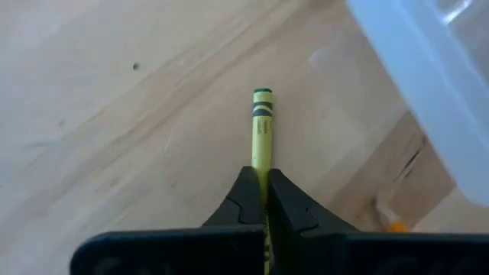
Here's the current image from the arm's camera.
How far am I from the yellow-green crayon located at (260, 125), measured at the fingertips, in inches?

1.1

